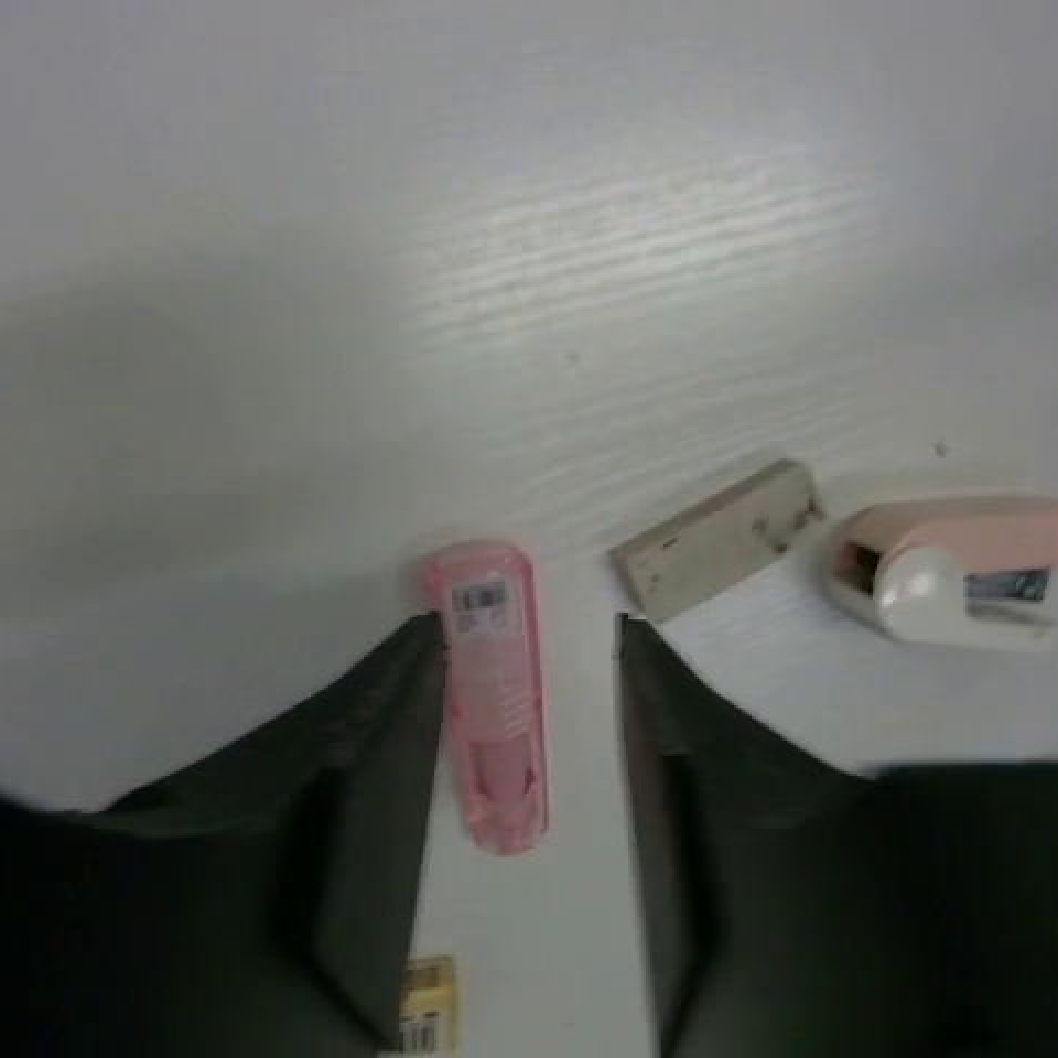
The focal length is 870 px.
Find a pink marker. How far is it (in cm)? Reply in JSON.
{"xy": [477, 578], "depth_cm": 20.9}
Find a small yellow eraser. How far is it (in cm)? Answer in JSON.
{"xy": [433, 990], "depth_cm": 23.4}
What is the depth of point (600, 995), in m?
0.254
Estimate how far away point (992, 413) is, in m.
0.239
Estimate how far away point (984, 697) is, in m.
0.260
